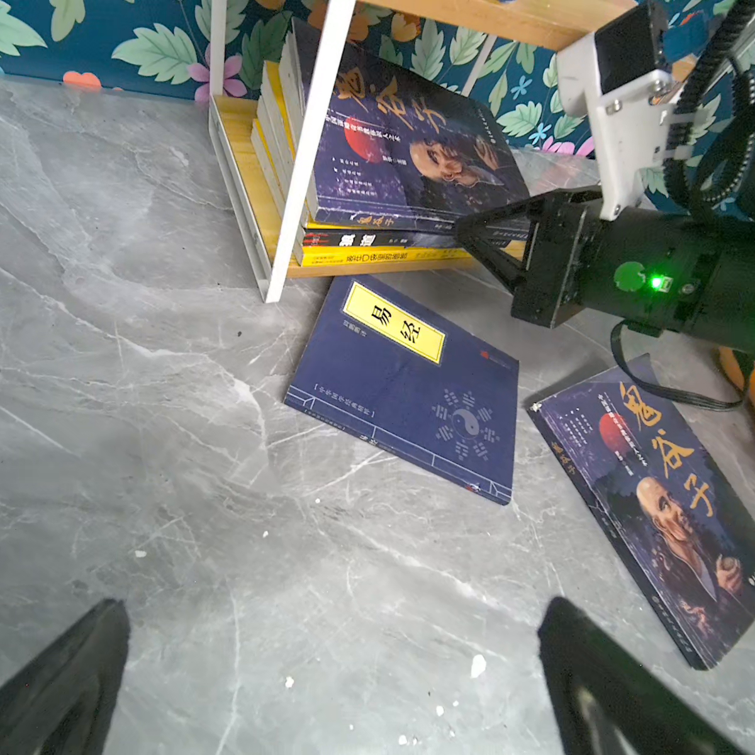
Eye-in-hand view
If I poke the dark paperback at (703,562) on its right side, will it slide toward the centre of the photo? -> Yes.
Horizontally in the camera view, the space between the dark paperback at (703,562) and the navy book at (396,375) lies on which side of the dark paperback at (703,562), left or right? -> Left.
